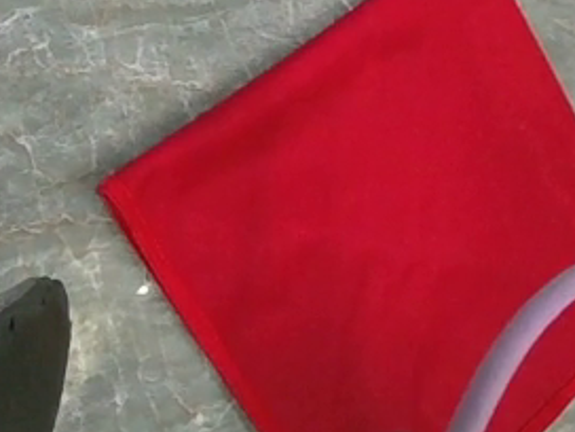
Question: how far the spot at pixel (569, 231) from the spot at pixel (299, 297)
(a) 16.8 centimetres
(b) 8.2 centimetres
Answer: a

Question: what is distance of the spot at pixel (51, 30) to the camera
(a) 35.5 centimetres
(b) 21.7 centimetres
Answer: a

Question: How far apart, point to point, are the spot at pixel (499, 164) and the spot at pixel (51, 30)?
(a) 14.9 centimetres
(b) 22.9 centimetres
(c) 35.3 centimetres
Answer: b

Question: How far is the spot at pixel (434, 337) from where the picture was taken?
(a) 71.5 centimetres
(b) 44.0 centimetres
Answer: b

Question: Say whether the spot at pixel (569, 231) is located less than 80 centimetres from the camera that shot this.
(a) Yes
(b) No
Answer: a

